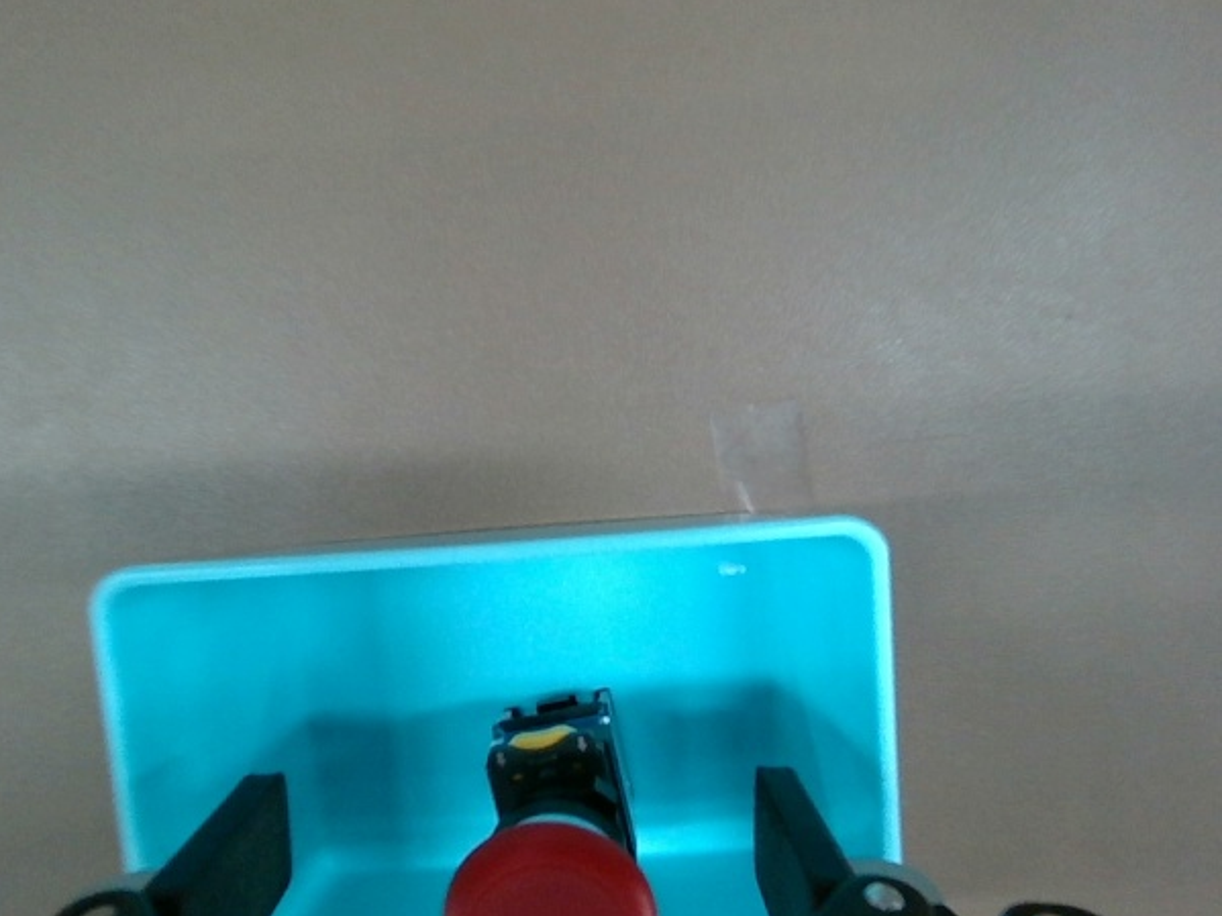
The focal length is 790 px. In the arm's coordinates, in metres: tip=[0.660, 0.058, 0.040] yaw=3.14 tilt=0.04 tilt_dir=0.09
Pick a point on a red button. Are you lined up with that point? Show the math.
Red button: pixel (551, 898)
Where the gripper would land: (525, 789)
Offset right in the image ≈ 0.008 m
Offset up in the image ≈ -0.006 m
Image right, in the arm's axes = (cos(yaw), sin(yaw)) = (cos(3.14), sin(3.14)) = (-1.000, 0.002)
Image up, in the arm's axes = (-sin(yaw), cos(yaw)) = (-0.002, -1.000)
Move = offset right * image right + offset up * image up = 0.008 * (-1.000, 0.002) + (-0.006) * (-0.002, -1.000) = (-0.008, 0.006) m
Target = tip + move = (0.660, 0.058) + (-0.008, 0.006) = (0.652, 0.064) m
Distance to move = sqrt((-0.008)^2 + 0.006^2) = 0.010 m
Lined up (within 0.02 m)? 0.010 < 0.02, so yes
